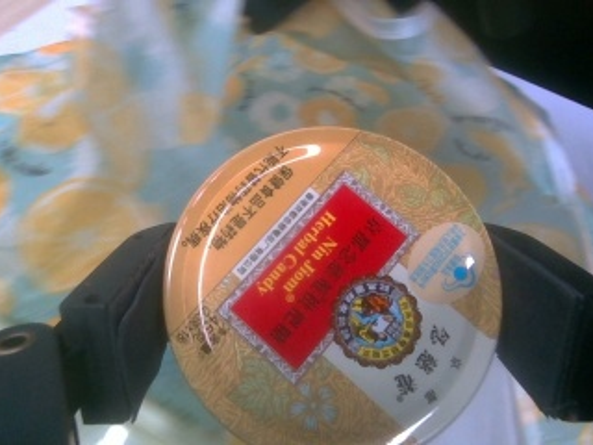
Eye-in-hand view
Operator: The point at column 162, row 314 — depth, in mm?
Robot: The depth is 78mm.
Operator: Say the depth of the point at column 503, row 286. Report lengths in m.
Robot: It's 0.081m away.
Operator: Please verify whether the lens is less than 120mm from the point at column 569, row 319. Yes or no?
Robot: yes
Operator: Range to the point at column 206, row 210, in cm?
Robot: Close to 7.5cm.
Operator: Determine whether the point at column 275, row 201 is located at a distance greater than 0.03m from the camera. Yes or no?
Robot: yes
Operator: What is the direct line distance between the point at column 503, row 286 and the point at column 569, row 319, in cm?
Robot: About 1.6cm, straight-line.
